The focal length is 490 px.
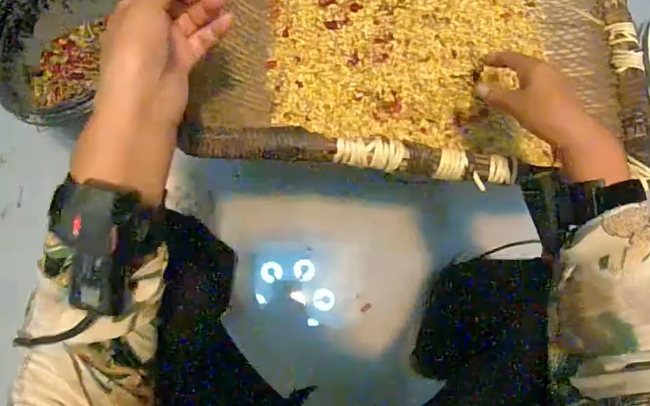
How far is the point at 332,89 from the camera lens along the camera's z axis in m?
0.552

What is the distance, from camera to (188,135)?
1.534 feet

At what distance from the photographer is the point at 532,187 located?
402 millimetres

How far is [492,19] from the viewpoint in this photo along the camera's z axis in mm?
573

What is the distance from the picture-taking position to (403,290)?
81.5cm

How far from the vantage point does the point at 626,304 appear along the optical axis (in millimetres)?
294
